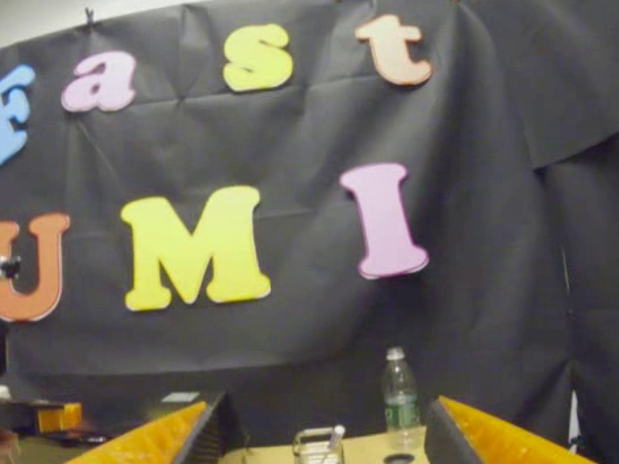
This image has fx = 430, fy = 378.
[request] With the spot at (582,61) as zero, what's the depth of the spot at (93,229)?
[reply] It's 25.4 centimetres deeper.
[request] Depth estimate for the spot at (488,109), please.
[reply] Estimated at 102.3 centimetres.
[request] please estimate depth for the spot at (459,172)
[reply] 101.5 centimetres from the camera.
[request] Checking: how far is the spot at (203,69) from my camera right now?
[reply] Estimated at 109.3 centimetres.
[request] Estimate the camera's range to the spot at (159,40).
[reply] Estimated at 109.9 centimetres.
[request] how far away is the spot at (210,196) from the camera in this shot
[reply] Close to 102.0 centimetres.
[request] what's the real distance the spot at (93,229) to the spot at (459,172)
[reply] ~93.9 centimetres
